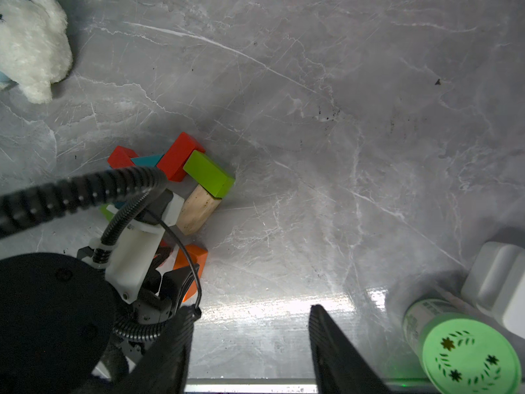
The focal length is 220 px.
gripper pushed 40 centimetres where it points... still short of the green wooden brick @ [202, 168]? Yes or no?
No.
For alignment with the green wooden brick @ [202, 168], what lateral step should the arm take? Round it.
Left 5 centimetres.
